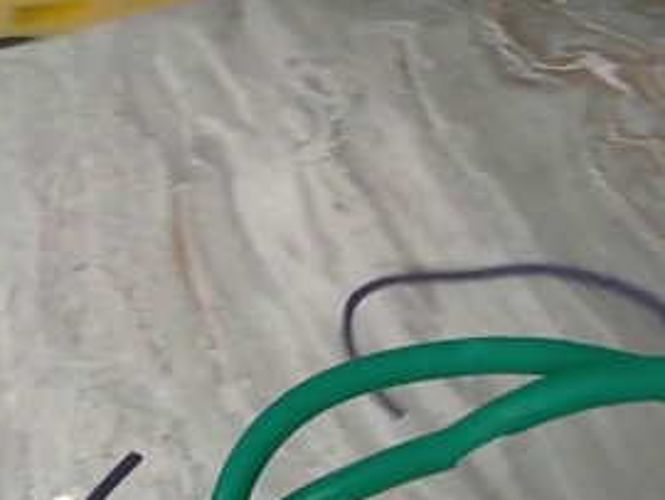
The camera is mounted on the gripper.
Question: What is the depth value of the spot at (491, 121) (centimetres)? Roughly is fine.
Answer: 18 cm

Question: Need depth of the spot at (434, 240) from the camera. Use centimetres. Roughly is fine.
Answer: 18 cm

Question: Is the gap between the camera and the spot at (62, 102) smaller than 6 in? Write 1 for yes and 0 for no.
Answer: 0

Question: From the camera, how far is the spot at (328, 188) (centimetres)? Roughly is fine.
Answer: 19 cm

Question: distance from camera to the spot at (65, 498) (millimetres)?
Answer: 188 mm

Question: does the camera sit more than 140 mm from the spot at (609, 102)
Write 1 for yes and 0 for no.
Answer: 1

